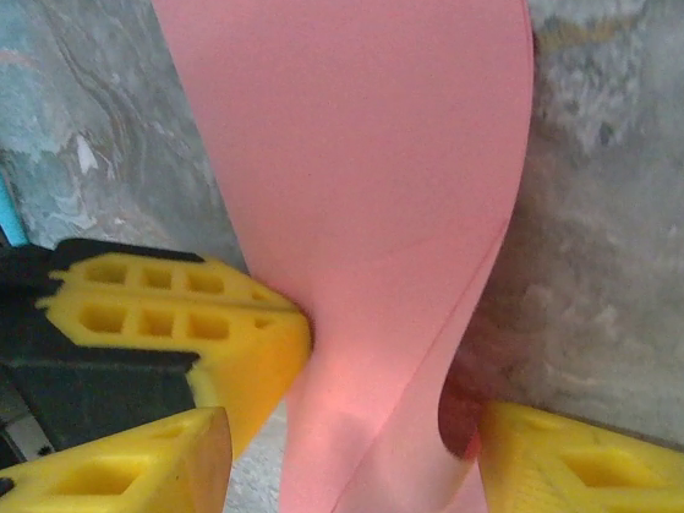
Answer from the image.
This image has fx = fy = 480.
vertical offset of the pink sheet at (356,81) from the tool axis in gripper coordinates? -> 0.06 m up
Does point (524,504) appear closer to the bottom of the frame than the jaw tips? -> yes
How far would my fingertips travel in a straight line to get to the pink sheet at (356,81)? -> 0.07 m
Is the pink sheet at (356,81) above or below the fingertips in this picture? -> above
